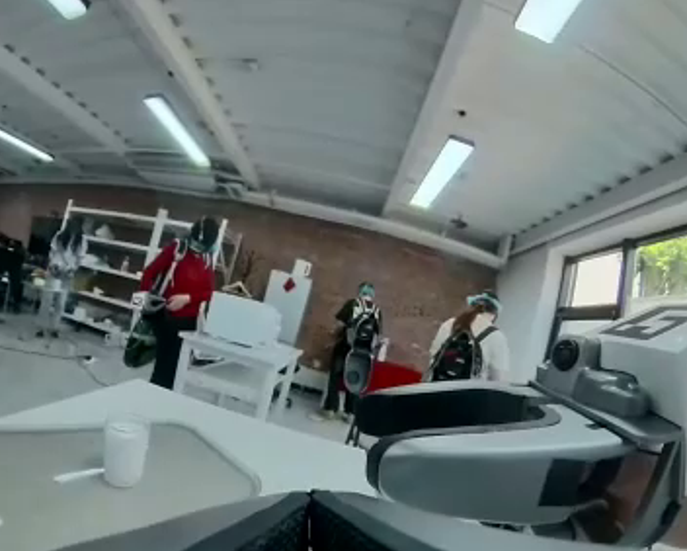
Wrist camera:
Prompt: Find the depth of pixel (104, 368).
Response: 238 centimeters

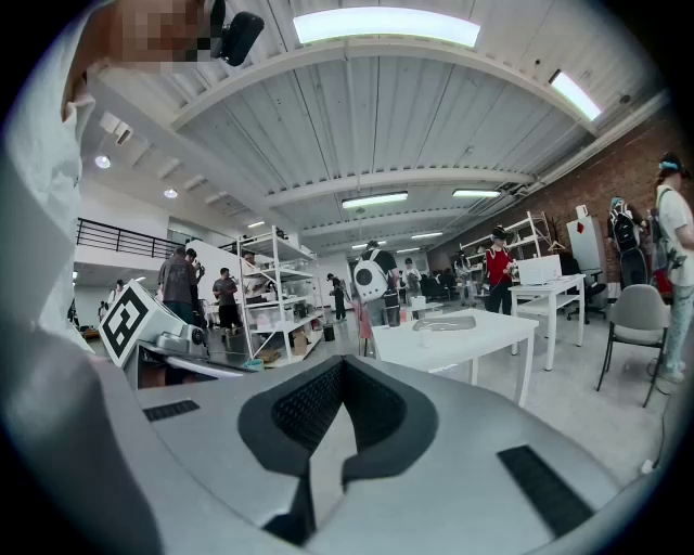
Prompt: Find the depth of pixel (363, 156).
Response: 213 centimeters

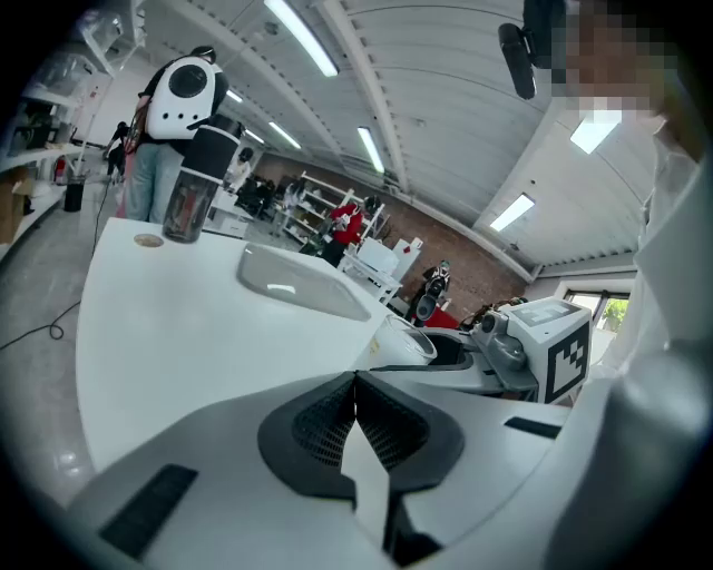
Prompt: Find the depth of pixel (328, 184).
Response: 460 centimeters

